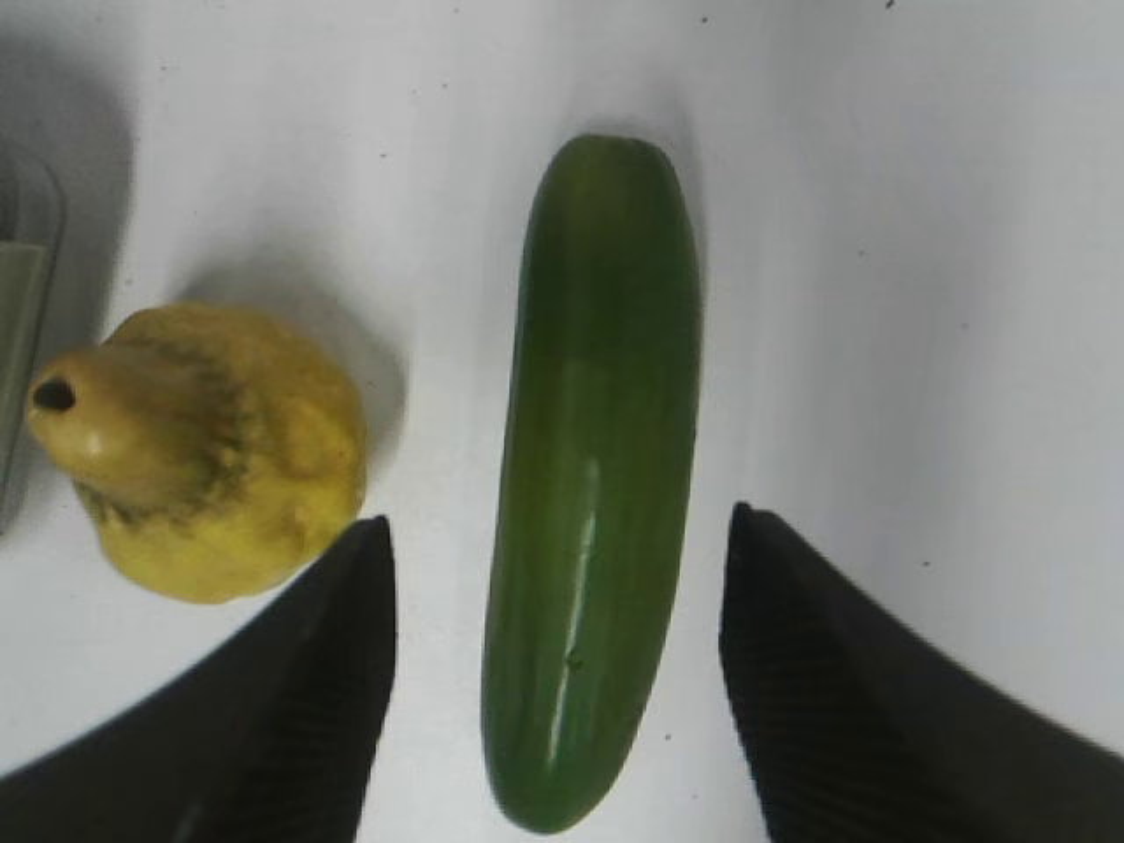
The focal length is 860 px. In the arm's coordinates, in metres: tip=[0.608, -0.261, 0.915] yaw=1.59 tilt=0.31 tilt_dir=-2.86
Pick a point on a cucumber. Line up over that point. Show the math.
Cucumber: pixel (589, 476)
Where the gripper would land: (579, 457)
Offset right in the image ≈ 0.002 m
Offset up in the image ≈ -0.004 m
Image right, in the arm's axes = (cos(yaw), sin(yaw)) = (cos(1.59), sin(1.59)) = (-0.019, 1.000)
Image up, in the arm's axes = (-sin(yaw), cos(yaw)) = (-1.000, -0.019)
Move = offset right × image right + offset up × image up = 0.002 × (-0.019, 1.000) + (-0.004) × (-1.000, -0.019) = (0.004, 0.002) m
Goal = tip + move = (0.608, -0.261) + (0.004, 0.002) = (0.612, -0.259) m
Length of the move = √(0.004² + 0.002²) = 0.004 m
Lined up already (within 0.02 m)? 0.004 < 0.02, so yes
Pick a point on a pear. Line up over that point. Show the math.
Pear: pixel (202, 448)
Where the gripper would land: (579, 457)
Offset right in the image ≈ -0.076 m
Offset up in the image ≈ 0.006 m
Image right, in the arm's axes = (cos(yaw), sin(yaw)) = (cos(1.59), sin(1.59)) = (-0.019, 1.000)
Image up, in the arm's axes = (-sin(yaw), cos(yaw)) = (-1.000, -0.019)
Move = offset right × image right + offset up × image up = -0.076 × (-0.019, 1.000) + 0.006 × (-1.000, -0.019) = (-0.005, -0.076) m
Goal = tip + move = (0.608, -0.261) + (-0.005, -0.076) = (0.603, -0.337) m
Length of the move = √((-0.005)² + (-0.076)²) = 0.076 m
Lined up already (within 0.02 m)? 0.076 ≥ 0.02, so no
